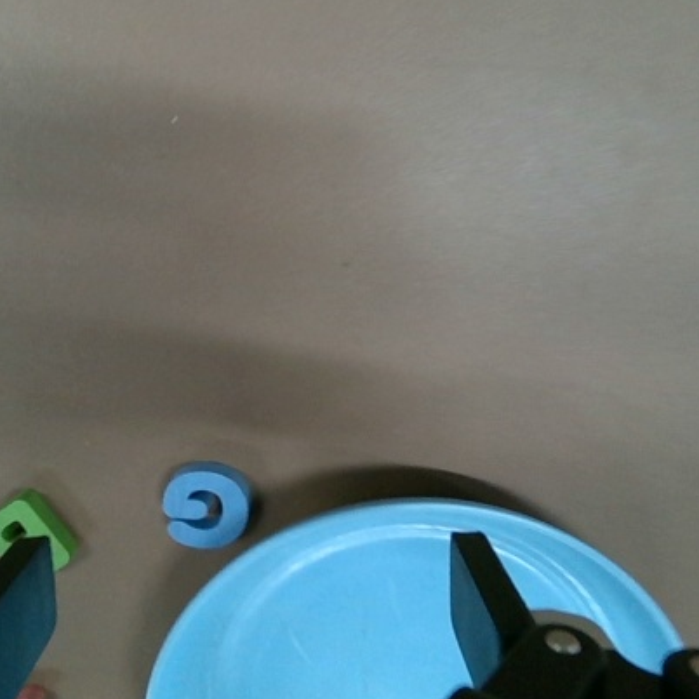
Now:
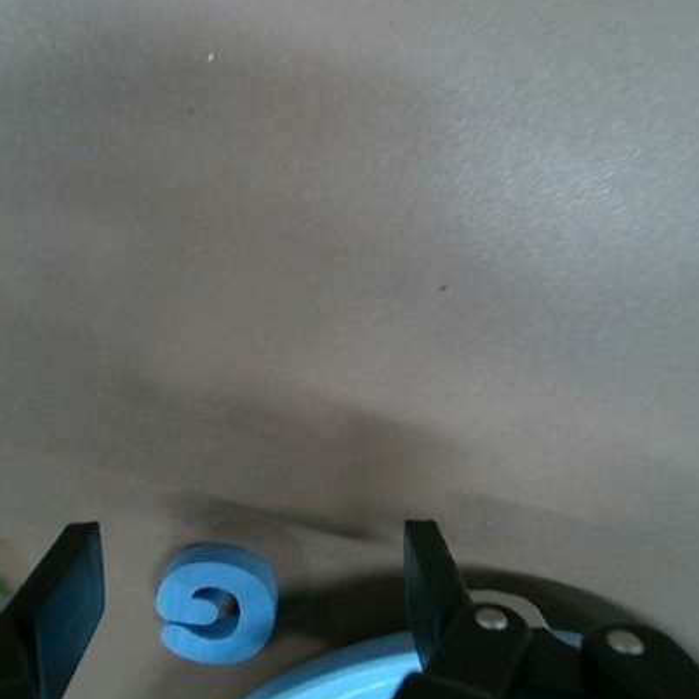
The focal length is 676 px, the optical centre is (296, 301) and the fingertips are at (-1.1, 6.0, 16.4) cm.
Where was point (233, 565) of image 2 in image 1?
[216, 473]
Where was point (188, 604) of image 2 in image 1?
[185, 504]
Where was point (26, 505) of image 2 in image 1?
[65, 442]
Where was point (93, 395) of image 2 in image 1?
[109, 358]
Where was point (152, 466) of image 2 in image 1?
[155, 406]
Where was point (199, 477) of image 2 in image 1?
[189, 411]
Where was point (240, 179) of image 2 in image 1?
[202, 200]
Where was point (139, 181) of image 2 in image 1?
[132, 206]
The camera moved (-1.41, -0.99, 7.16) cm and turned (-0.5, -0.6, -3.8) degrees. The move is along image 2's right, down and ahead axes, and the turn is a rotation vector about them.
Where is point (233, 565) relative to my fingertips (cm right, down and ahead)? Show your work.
In image 1: (216, 473)
Lens distortion: small
With the camera's turn undone = (216, 473) rotated by (0.5, 0.6, 3.8) degrees = (212, 461)
Parallax in y = 461 − 565 = -104 px
Pixels from centre = 461 − 301 = 160 px
Depth = (focal length × move down − pixels from centre × move ahead) / parallax = (676 × (-0.99) − 160 × 7.16) / (-104) = (-669.24 − 1145.6) / (-104) = -1814.84 / (-104) = 17.5 cm
Right of the camera = (x − centre x) × depth / focal length = (233 − 296) × 17.5 / 676 = -1.6 cm
Down from the camera = (y − centre y) × depth / focal length = (565 − 301) × 17.5 / 676 = 6.8 cm
Offset = (right, down, depth) − fingertips = (-1.6, 6.8, 17.5) − (-1.1, 6.0, 16.4) = (-0.5, 0.8, 1.1) cm
Is that point where the fingertips would close? maybe
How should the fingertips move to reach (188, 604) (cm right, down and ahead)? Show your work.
In image 1: (185, 504)
Lens distortion: small
With the camera's turn undone = (185, 504) rotated by (0.5, 0.6, 3.8) degrees = (180, 490)
Parallax in y = 490 − 604 = -114 px
Pixels from centre = 490 − 301 = 189 px
Depth = (focal length × move down − pixels from centre × move ahead) / parallax = (676 × (-0.99) − 189 × 7.16) / (-114) = (-669.24 − 1353.24) / (-114) = -2022.48 / (-114) = 17.7 cm
Right of the camera = (x − centre x) × depth / focal length = (188 − 296) × 17.7 / 676 = -2.8 cm
Down from the camera = (y − centre y) × depth / focal length = (604 − 301) × 17.7 / 676 = 7.9 cm
Offset = (right, down, depth) − fingertips = (-2.8, 7.9, 17.7) − (-1.1, 6.0, 16.4) = (-1.7, 1.9, 1.3) cm
Is that point where the fingertips would close? no
